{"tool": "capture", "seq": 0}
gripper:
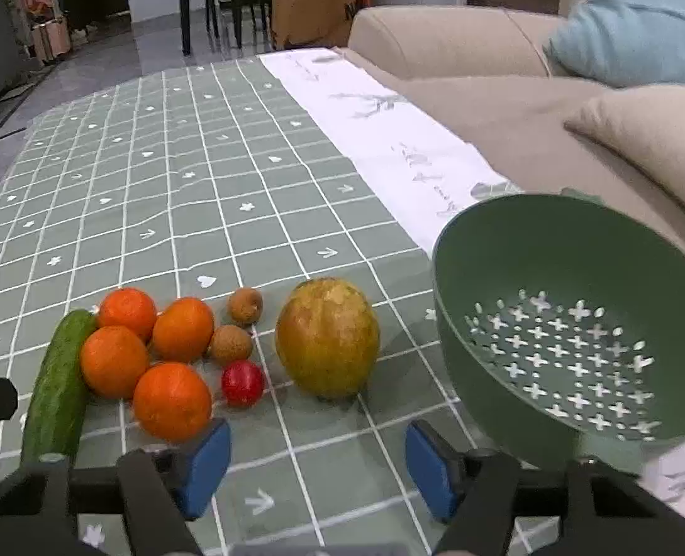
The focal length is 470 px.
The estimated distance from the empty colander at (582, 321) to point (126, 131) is 64.4 cm.
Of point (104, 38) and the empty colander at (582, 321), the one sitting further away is point (104, 38).
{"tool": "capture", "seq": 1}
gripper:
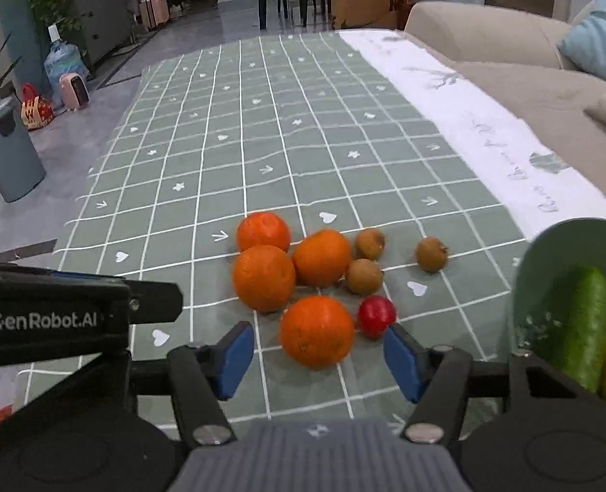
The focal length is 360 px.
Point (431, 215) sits 31.3 cm from the camera.
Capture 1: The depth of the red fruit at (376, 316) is 22.5 cm.
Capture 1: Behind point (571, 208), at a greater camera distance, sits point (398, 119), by 14.1 cm.
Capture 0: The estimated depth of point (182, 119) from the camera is 64.7 cm.
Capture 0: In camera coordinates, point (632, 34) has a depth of 73.1 cm.
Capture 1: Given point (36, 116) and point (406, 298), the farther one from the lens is point (36, 116).
